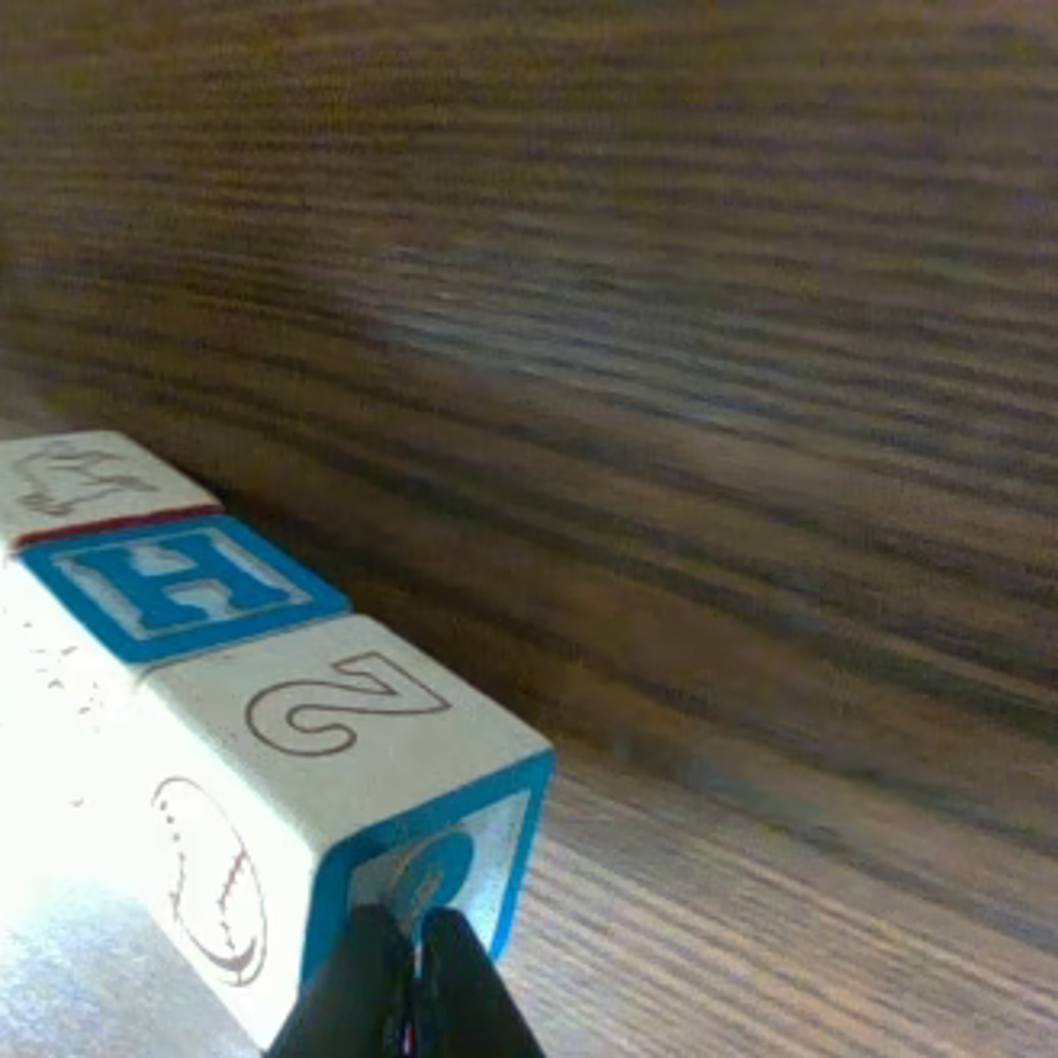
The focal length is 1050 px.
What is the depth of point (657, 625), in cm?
10.7
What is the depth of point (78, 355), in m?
0.16
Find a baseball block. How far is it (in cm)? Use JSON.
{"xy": [339, 783], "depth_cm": 9.2}
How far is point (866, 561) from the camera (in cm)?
9.2
